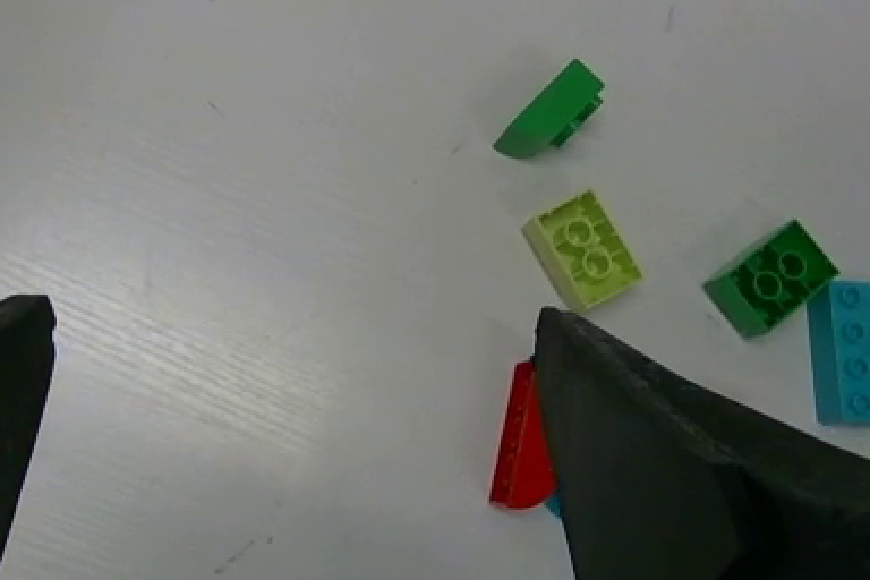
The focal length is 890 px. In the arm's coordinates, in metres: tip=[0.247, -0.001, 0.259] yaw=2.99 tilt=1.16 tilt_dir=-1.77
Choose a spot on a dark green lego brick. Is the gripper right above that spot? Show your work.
Dark green lego brick: pixel (769, 284)
Going straight down, the gripper lands at: (256, 420)
Error right in the picture ≈ 0.231 m
Error up in the picture ≈ 0.062 m
Picture right, in the arm's axes = (cos(yaw), sin(yaw)) = (cos(2.99), sin(2.99)) = (-0.989, 0.151)
Picture up, in the arm's axes = (-sin(yaw), cos(yaw)) = (-0.151, -0.989)
Move = error right × picture right + error up × picture up = 0.231 × (-0.989, 0.151) + 0.062 × (-0.151, -0.989) = (-0.238, -0.026) m
Goal = tip + move = (0.247, -0.001) + (-0.238, -0.026) = (0.009, -0.027) m
Length of the move = √((-0.238)² + (-0.026)²) = 0.239 m
Lined up (within 0.02 m)? 0.239 ≥ 0.02, so no
